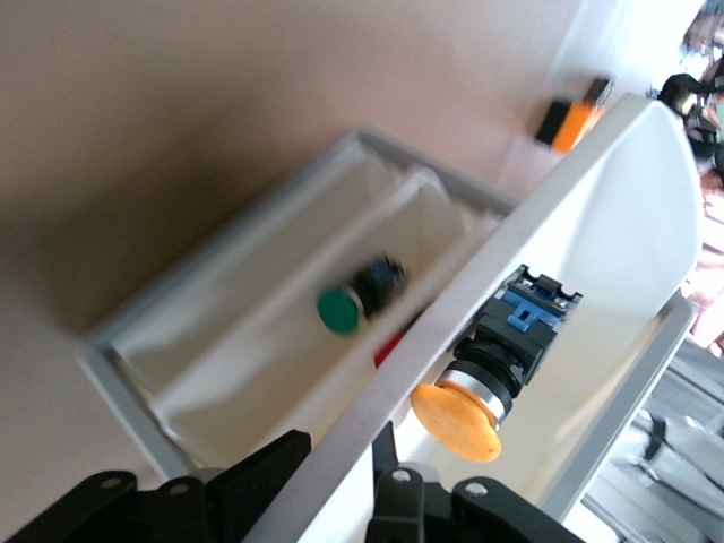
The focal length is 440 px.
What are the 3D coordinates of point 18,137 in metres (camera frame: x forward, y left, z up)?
(0.213, 0.170, 0.068)

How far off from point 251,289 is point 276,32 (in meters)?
0.178

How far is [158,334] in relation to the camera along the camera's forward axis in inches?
12.42

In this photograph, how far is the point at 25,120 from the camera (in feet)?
0.694

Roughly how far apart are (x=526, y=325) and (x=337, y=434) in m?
0.088

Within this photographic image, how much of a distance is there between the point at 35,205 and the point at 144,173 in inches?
2.37

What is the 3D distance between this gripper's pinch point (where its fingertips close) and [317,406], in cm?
9.4

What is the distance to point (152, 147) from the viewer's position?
0.266m

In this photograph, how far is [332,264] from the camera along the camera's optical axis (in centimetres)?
31.7

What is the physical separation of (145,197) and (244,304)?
0.101 meters

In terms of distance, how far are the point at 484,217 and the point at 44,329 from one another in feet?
1.003

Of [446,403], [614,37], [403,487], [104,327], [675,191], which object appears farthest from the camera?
[614,37]

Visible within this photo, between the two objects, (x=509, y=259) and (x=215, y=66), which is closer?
(x=509, y=259)

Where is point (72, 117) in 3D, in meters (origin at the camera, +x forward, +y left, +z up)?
(0.225, 0.152, 0.083)

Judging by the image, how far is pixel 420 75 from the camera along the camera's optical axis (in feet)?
1.375

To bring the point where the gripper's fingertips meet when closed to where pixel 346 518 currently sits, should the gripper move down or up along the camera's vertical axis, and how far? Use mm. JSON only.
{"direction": "down", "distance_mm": 45}

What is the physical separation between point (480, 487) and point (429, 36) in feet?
1.304

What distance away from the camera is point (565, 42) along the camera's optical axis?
61.7cm

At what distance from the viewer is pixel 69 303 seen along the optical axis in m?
0.283

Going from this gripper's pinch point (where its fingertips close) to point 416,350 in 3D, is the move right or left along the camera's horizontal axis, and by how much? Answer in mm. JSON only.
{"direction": "right", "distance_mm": 28}

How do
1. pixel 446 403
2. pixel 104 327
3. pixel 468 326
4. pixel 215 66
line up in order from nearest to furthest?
pixel 446 403 → pixel 468 326 → pixel 215 66 → pixel 104 327

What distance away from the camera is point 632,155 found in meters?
0.219

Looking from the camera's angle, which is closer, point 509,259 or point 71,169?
point 509,259

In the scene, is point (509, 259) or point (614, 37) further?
point (614, 37)

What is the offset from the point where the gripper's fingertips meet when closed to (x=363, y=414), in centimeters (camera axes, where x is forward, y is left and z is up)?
(-2.7, -1.0, 1.9)

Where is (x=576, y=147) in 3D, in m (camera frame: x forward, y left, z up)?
(0.194, -0.094, 0.058)

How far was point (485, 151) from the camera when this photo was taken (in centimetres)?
62.7
